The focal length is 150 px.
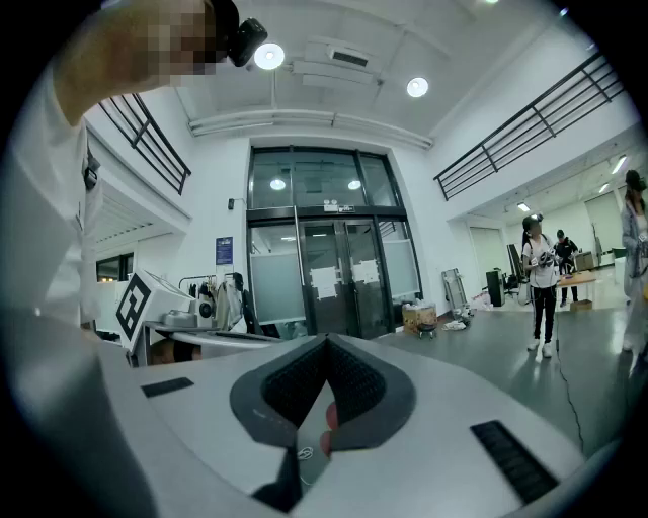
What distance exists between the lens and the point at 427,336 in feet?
7.689

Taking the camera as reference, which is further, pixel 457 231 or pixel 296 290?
pixel 457 231

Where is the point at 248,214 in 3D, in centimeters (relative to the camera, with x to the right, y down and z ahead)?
(-146.7, -83.7, 266.2)

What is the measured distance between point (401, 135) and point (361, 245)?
3514 millimetres

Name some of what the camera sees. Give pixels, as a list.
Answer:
- red vacuum (329, 419)

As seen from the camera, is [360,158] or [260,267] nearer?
[260,267]

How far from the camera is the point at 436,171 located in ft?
11.789

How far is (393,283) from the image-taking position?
3.112m

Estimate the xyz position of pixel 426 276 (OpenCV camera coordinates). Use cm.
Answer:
(221.4, 38.7, 301.2)

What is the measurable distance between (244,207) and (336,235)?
183.4 cm

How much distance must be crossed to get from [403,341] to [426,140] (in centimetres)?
539.6

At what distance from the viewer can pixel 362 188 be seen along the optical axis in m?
3.452

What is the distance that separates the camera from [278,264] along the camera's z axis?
8.916 ft

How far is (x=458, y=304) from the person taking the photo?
2856 mm

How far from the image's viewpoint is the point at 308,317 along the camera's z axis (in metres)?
2.595

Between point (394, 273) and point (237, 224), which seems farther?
point (394, 273)

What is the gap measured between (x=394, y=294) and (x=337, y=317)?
52.20 inches

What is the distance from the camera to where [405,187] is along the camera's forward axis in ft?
10.915
